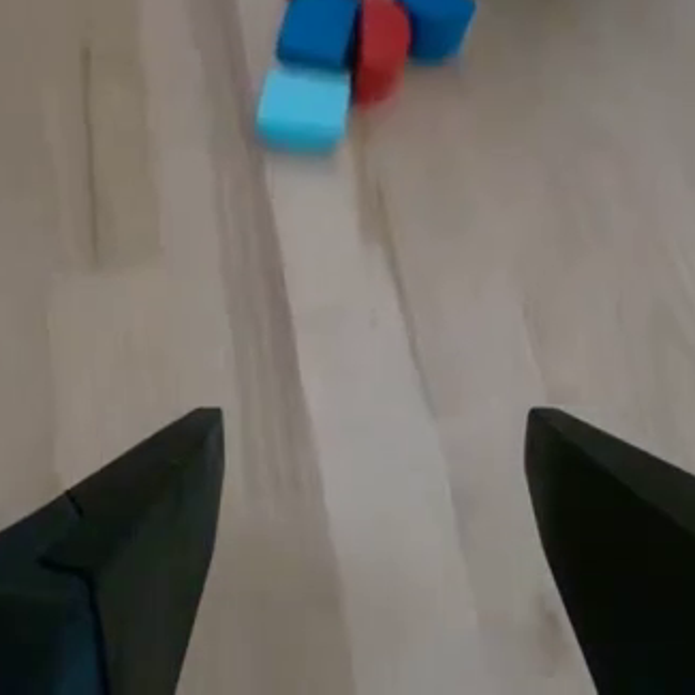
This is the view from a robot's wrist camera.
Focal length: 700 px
object width the cyan square block at pixel [302, 99] ... 0.036 metres
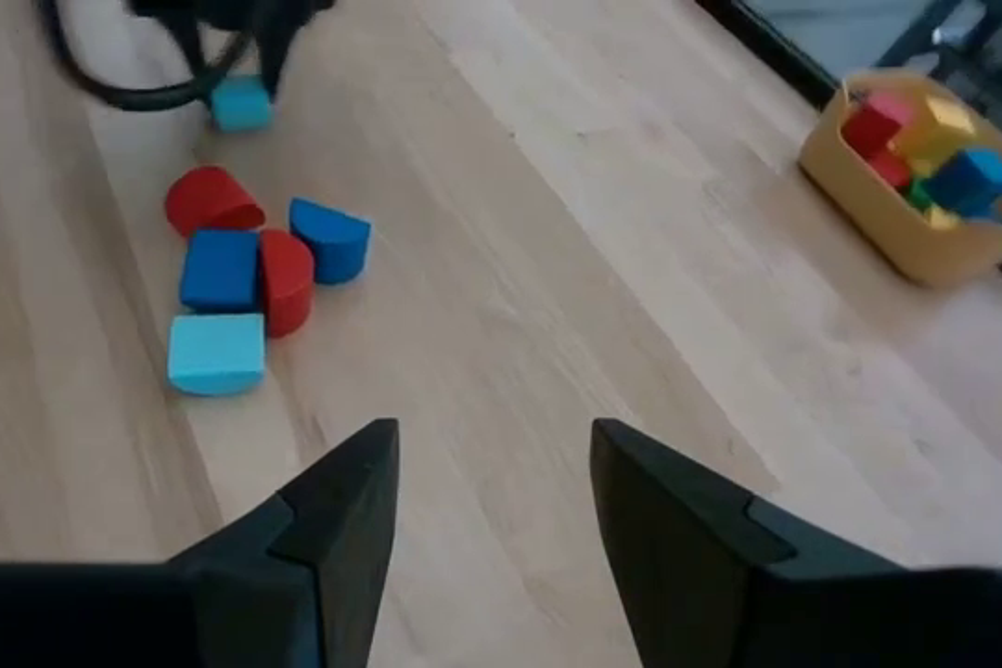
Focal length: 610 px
object width the red block at pixel [208, 203] ... 0.039 metres
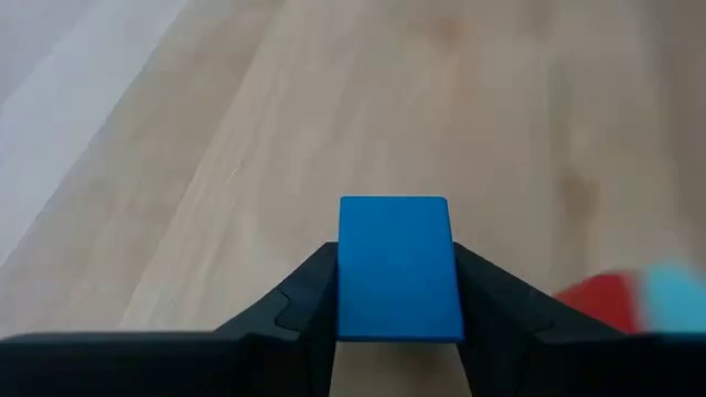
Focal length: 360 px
object width the blue block ... 0.029 metres
